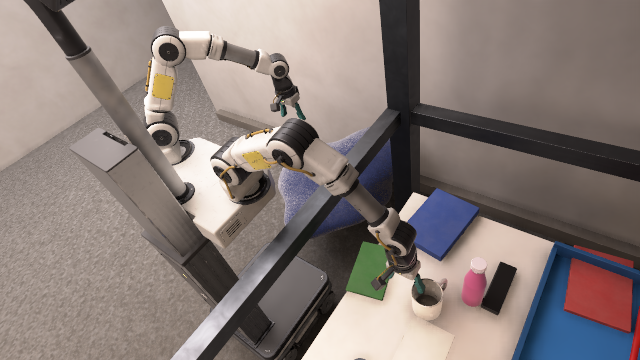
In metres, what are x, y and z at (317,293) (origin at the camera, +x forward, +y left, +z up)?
(1.597, 0.011, -0.504)

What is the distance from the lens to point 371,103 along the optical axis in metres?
2.01

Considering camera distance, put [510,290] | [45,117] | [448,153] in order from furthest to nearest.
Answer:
[45,117]
[448,153]
[510,290]

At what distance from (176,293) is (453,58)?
1.87 meters

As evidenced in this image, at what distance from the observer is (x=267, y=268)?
38.85 inches

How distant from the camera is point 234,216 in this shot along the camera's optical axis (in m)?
0.99

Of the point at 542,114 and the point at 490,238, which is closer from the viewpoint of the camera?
the point at 490,238

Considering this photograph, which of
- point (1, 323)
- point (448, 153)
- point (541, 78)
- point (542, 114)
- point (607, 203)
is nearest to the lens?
point (541, 78)

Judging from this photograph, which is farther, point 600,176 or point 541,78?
point 600,176

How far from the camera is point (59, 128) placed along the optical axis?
11.739 ft

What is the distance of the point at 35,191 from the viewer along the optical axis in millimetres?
2988

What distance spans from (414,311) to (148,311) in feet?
5.34

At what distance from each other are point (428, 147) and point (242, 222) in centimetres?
129.2

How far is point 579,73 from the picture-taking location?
1.29m

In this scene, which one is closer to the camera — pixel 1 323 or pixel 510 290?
pixel 510 290

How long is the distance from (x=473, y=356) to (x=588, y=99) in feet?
3.48

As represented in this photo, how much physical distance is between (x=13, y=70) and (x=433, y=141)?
3598 mm

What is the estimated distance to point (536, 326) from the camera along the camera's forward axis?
34.52 inches

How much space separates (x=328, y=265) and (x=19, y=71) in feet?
10.83

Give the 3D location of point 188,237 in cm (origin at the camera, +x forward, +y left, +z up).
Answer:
(103.1, 37.7, -16.5)

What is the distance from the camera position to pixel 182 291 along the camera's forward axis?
6.676ft

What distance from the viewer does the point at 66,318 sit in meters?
2.07

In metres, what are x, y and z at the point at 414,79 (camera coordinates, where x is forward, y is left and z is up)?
(1.259, -0.331, 0.352)
